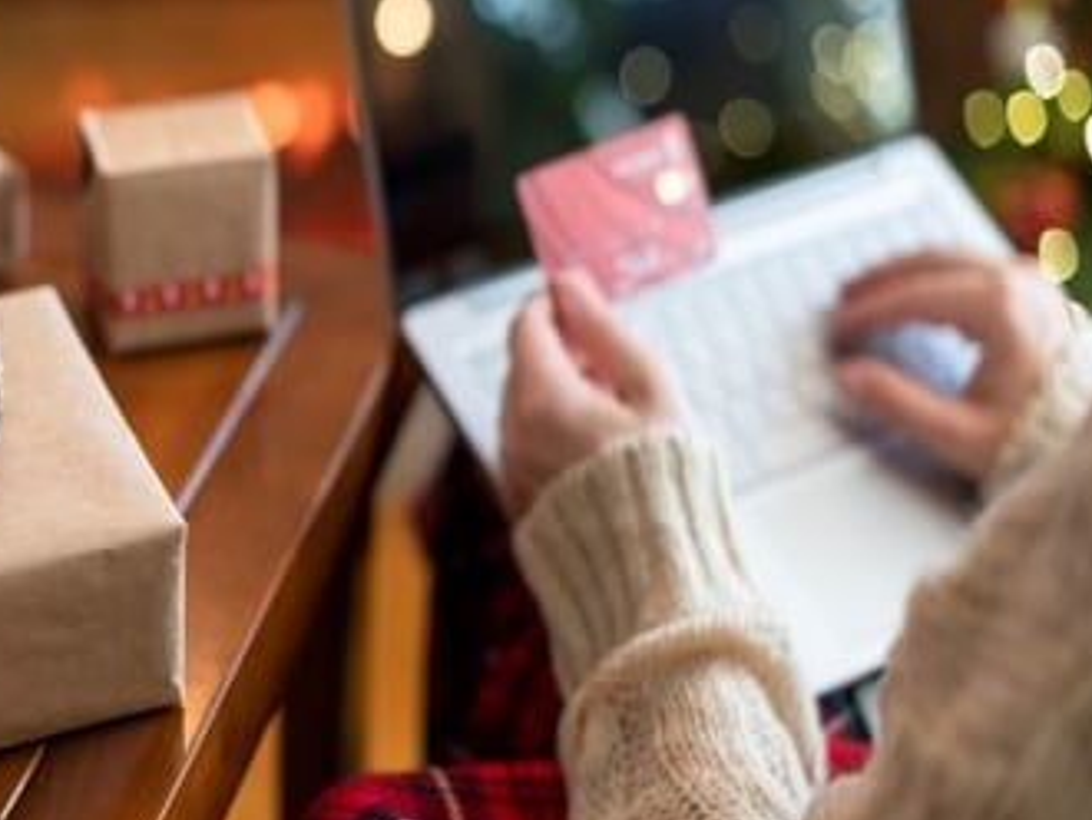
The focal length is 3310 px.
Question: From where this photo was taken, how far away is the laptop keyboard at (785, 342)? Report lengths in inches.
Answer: 63 inches

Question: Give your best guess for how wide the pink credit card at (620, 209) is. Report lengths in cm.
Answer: 9 centimetres

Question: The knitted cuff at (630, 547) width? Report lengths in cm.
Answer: 11 centimetres

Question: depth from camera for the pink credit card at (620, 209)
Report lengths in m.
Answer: 1.57 metres

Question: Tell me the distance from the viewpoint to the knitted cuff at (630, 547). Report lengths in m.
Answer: 1.45 metres

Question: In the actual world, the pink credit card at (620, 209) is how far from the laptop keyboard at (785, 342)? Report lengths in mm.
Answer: 114 millimetres

